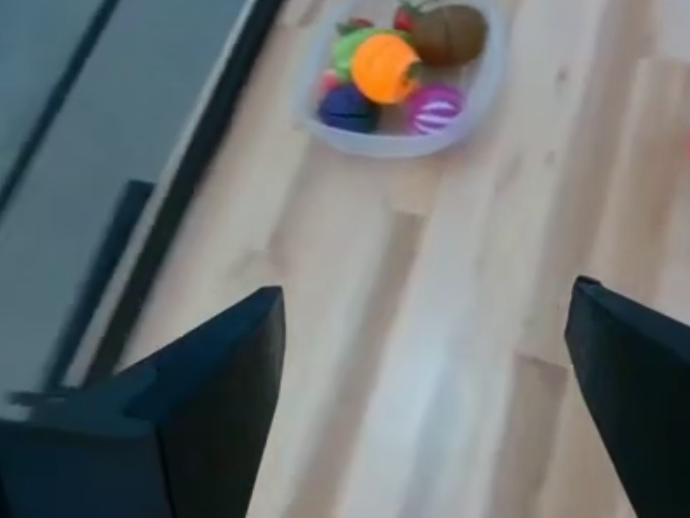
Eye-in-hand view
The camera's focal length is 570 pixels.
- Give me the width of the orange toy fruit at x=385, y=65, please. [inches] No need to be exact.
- 2 inches
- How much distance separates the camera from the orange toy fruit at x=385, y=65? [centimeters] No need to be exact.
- 44 centimeters
